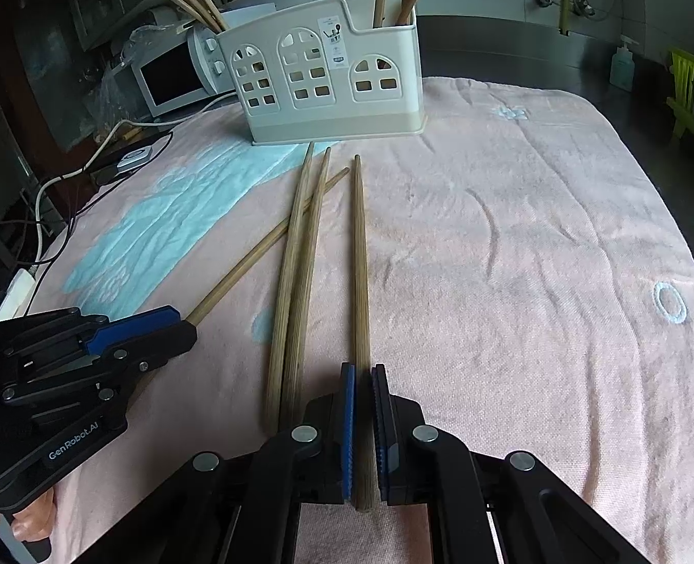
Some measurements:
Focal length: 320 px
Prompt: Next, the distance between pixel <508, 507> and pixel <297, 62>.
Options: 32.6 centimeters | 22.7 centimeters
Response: 32.6 centimeters

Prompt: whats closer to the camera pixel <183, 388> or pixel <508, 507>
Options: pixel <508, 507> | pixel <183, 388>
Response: pixel <508, 507>

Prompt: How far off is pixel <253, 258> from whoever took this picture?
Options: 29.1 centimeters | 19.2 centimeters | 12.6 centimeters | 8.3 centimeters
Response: 19.2 centimeters

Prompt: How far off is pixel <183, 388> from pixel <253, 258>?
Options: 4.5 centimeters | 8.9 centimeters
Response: 8.9 centimeters

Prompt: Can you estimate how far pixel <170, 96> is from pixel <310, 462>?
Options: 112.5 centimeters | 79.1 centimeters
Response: 112.5 centimeters

